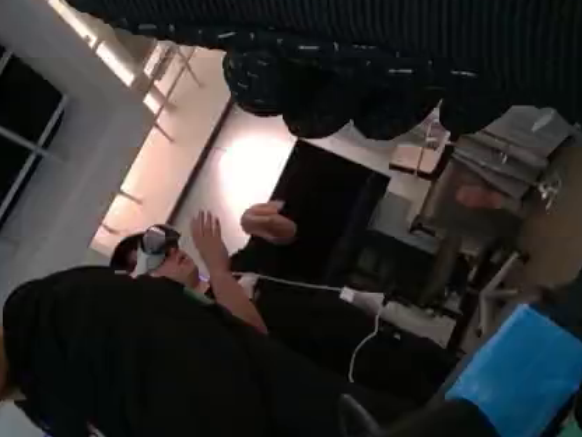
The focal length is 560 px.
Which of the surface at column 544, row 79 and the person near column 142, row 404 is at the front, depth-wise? surface at column 544, row 79
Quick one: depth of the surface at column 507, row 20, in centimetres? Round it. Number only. 7
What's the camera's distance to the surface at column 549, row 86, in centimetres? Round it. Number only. 7
